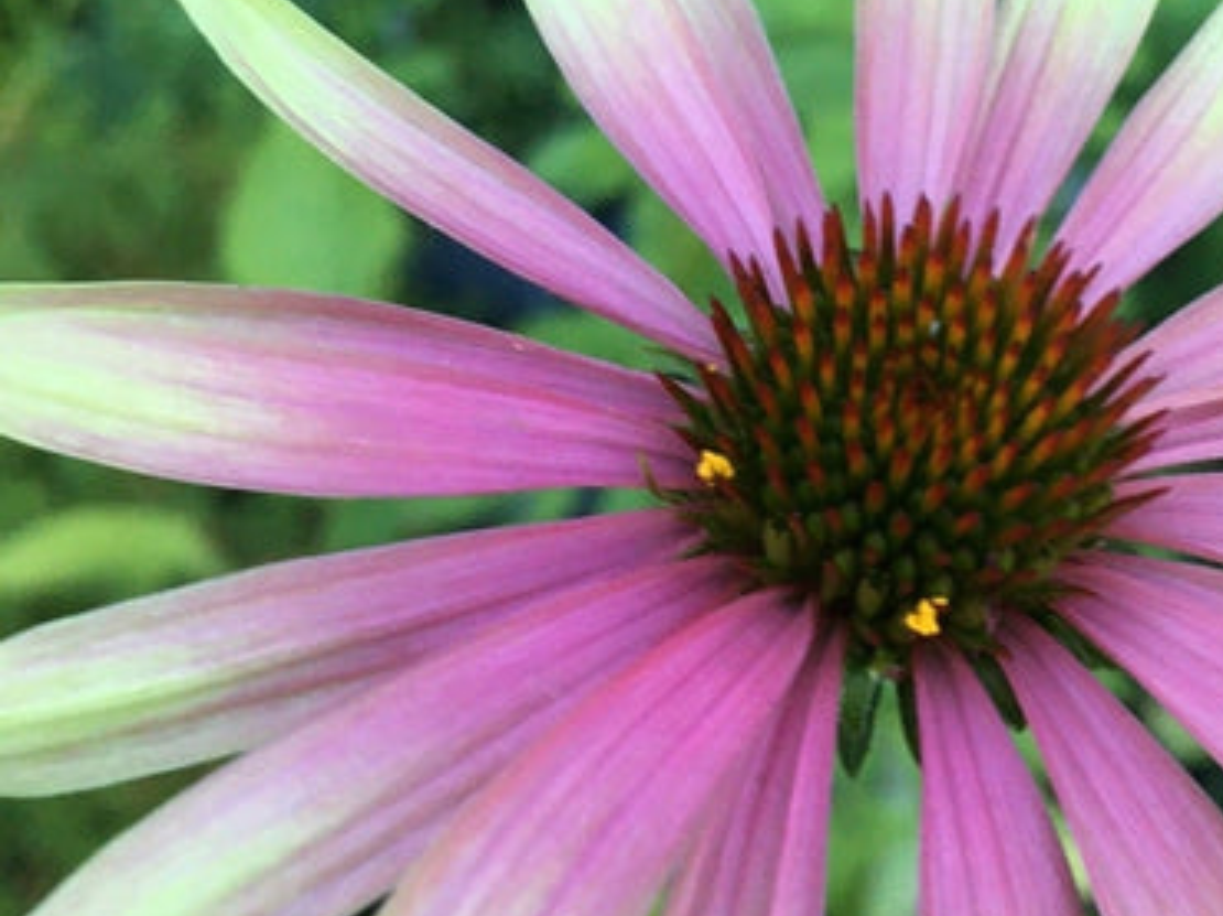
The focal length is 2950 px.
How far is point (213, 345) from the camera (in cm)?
16.1
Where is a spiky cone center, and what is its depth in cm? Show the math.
Position in the image: (910, 428)
Endpoints: (669, 494), (1135, 368)
Span in pixels = sqrt((1135 - 669)**2 + (494 - 368)**2) = 483 px
Physical span ~ 3.0 cm
Depth = focal length * physical span / span in pixels = 2950 * 3.0 / 483 = 18.3 cm
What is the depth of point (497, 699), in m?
0.161
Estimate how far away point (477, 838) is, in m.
0.149
